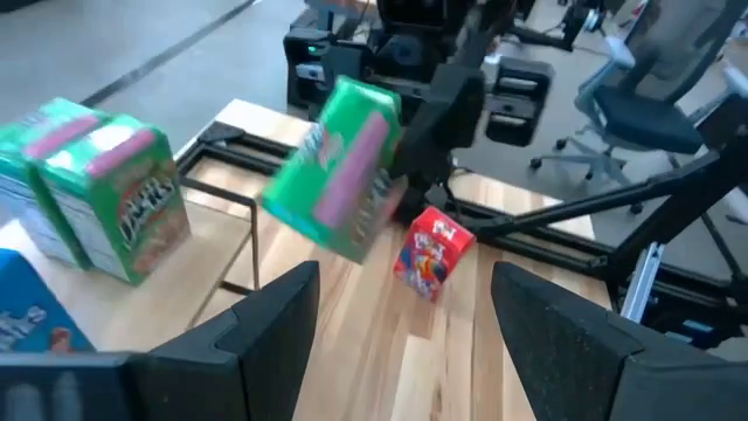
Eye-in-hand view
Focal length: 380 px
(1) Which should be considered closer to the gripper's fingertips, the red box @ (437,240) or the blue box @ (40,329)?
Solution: The blue box.
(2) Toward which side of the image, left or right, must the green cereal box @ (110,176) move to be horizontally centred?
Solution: Right.
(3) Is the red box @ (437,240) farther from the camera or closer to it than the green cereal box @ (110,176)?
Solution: Farther.
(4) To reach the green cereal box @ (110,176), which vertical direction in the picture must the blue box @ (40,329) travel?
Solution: Up.
